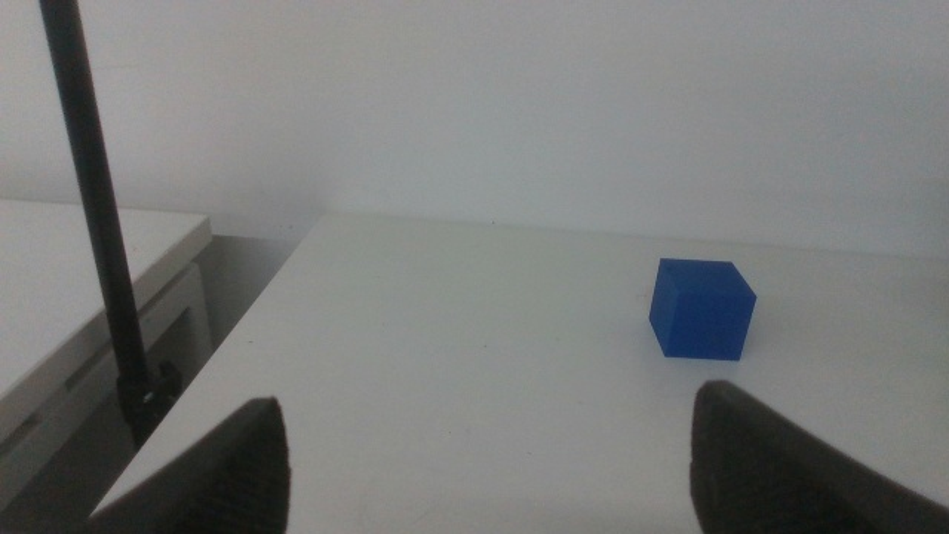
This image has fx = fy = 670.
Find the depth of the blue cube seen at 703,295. The blue cube seen at 703,295 sits about 17.3 inches away.
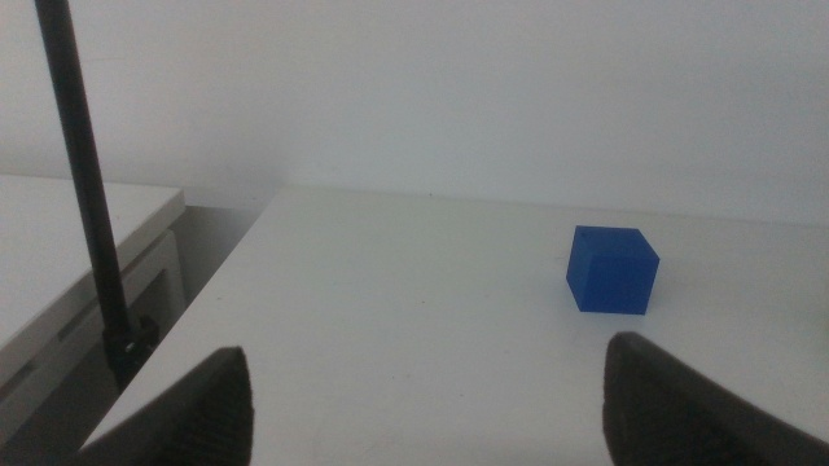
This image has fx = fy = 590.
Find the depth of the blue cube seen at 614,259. The blue cube seen at 614,259 sits about 17.3 inches away.
